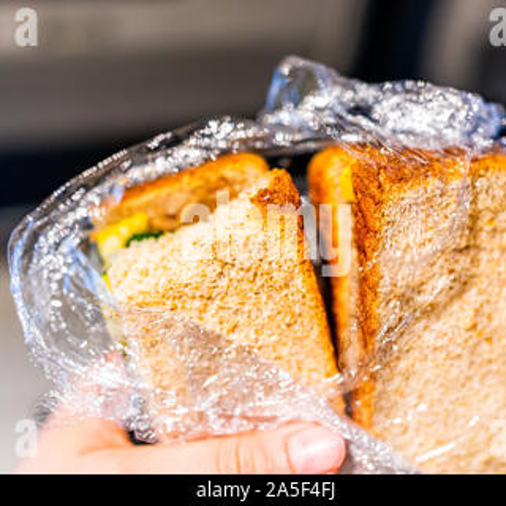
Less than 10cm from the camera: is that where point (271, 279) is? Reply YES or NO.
NO
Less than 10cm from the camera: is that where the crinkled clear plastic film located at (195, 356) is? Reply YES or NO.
NO
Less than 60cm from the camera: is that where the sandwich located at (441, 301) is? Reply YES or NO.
YES
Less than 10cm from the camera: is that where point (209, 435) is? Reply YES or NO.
NO
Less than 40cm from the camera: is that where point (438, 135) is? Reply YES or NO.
YES
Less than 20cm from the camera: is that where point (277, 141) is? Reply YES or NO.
NO
